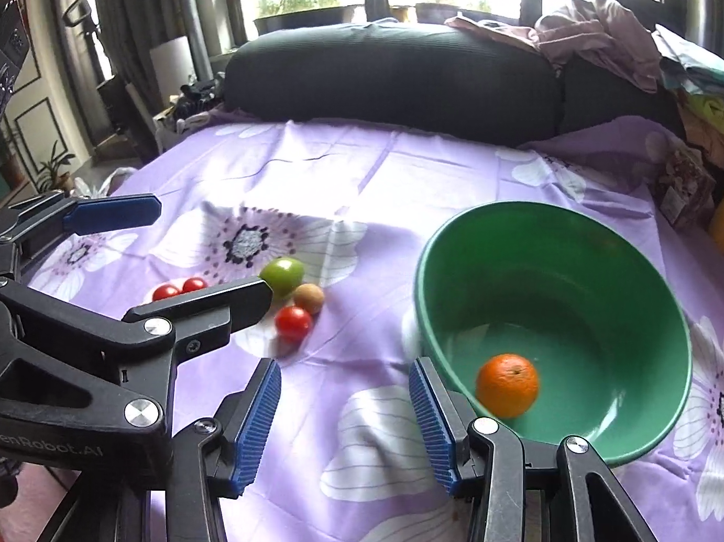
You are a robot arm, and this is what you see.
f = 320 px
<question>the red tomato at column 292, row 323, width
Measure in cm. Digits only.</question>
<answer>2.9</answer>
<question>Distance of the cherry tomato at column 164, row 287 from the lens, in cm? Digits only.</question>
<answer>26.5</answer>
